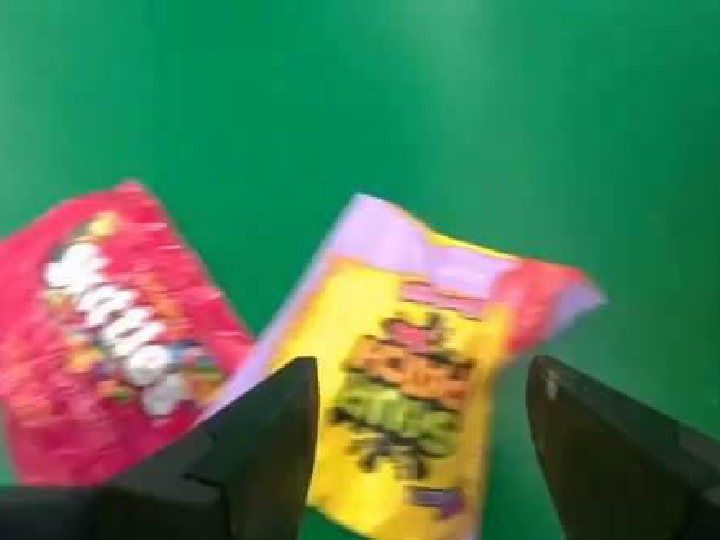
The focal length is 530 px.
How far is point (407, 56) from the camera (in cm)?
17.5
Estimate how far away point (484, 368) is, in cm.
13.5
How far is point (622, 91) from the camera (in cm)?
16.8
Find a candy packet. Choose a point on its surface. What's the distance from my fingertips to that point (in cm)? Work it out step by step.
Where the fingertips would meet: at (428, 385), depth ~ 10.9 cm
Candy packet: at (415, 309), depth ~ 14.0 cm
Forward = object depth - fingertip depth = 14.0 - 10.9 = 3.1 cm
Right of the fingertips ~ 0.0 cm
Down from the fingertips ~ -1.5 cm
Straight-line distance = sqrt(forward**2 + right**2 + down**2) = sqrt(3.1**2 + 0.0**2 + (-1.5)**2) = 3.4 cm
